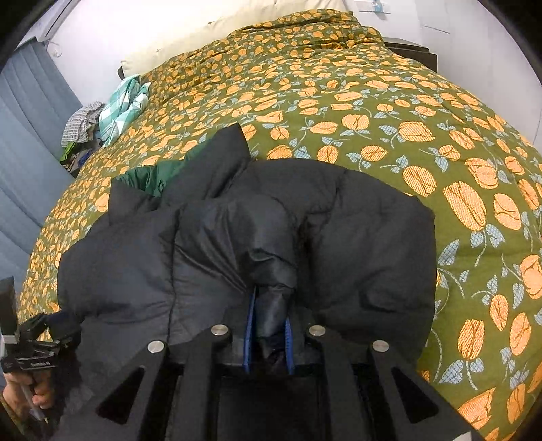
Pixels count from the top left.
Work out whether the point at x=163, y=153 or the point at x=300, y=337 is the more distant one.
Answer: point at x=163, y=153
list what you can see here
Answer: A black puffy garment, a green and orange patterned bedspread, some folded cloths at the upper left, a grey-blue curtain, black gripper parts and part of a hand at the lower left.
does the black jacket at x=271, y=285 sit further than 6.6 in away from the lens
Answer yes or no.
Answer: No.
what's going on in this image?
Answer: A dark, puffy garment is lying on a patterned bedspread, with a black gripper reaching in from the bottom of the frame.
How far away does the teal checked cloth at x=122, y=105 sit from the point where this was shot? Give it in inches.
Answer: 34.8
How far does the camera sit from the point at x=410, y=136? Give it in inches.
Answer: 7.2
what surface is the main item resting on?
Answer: A bed with a patterned cover
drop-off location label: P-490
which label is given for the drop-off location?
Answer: The drop-off location label is P-490.
